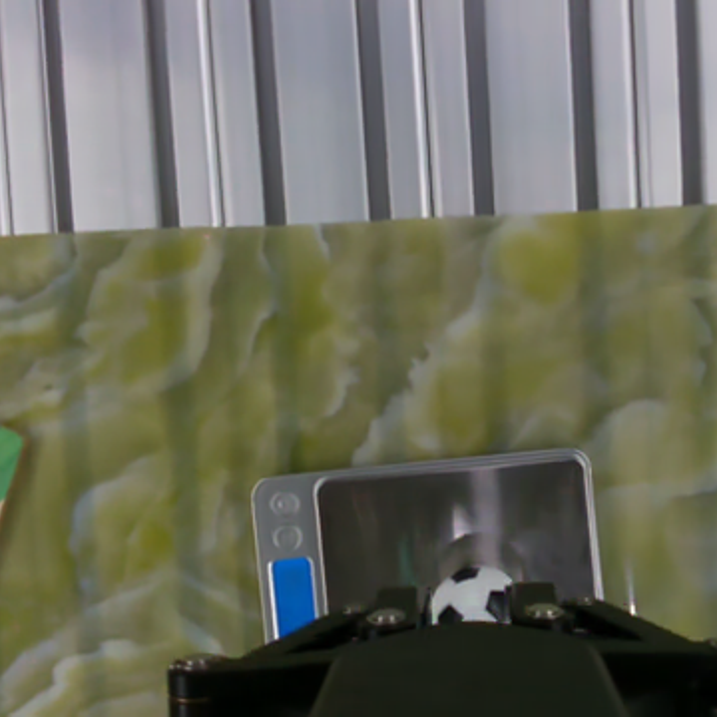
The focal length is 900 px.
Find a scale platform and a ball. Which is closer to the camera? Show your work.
Scale platform: at (455, 508), depth ≈ 33.4 cm
Ball: at (471, 592), depth ≈ 29.9 cm
Depths: 29.9 < 33.4
Closer: ball
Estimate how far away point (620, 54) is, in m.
0.343
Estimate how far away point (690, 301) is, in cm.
34.5
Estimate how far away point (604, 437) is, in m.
0.347
